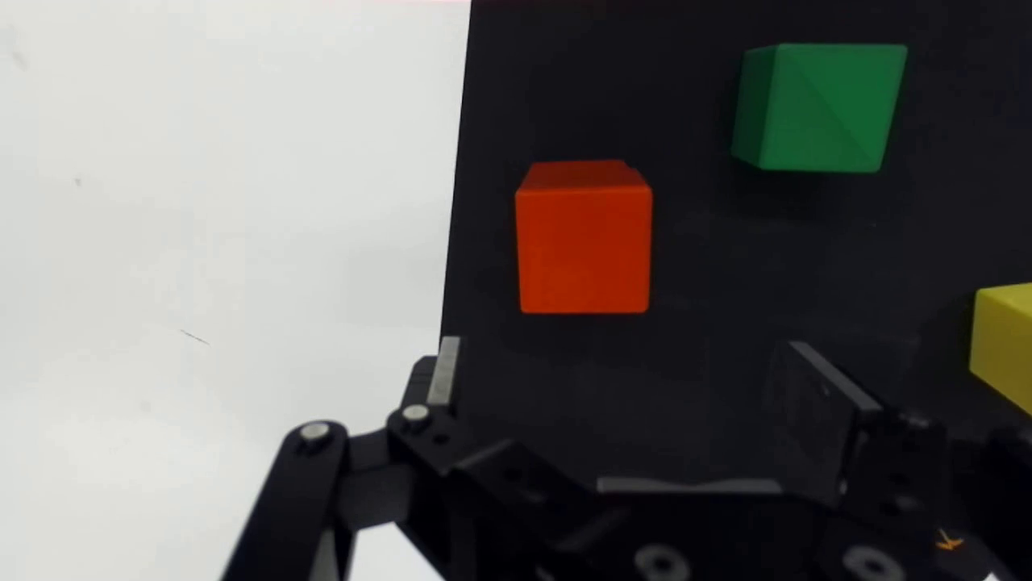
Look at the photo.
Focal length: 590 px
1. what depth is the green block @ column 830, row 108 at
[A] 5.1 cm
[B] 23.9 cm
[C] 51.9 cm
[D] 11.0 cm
[B]
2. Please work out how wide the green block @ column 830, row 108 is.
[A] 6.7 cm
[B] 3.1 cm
[A]
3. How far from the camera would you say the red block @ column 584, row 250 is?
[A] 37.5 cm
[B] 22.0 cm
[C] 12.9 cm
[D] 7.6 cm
[B]
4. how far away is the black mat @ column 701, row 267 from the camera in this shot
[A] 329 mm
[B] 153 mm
[A]
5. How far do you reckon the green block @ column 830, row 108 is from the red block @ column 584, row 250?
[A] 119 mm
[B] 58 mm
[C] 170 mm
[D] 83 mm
[A]
